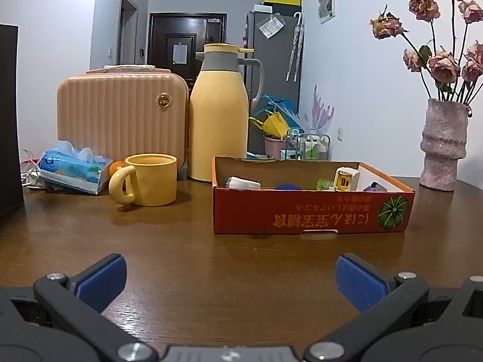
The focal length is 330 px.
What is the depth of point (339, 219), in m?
0.480
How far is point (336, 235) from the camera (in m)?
0.485
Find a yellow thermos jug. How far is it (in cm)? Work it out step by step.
Pixel: (219, 113)
Opposite edges: (189, 108), (248, 117)
Span in pixels = sqrt((248 - 189)^2 + (117 - 108)^2) = 60 px
True span ≈ 13.5 cm
Depth = focal length * true span / span in pixels = 330 * 13.5 / 60 = 74.2 cm
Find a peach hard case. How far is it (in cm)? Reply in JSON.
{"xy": [121, 119], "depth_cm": 68.8}
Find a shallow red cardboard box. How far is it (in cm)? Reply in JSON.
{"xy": [310, 218], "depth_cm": 47.6}
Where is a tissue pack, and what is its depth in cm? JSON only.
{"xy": [75, 168], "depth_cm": 58.7}
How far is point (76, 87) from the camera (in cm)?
65.9
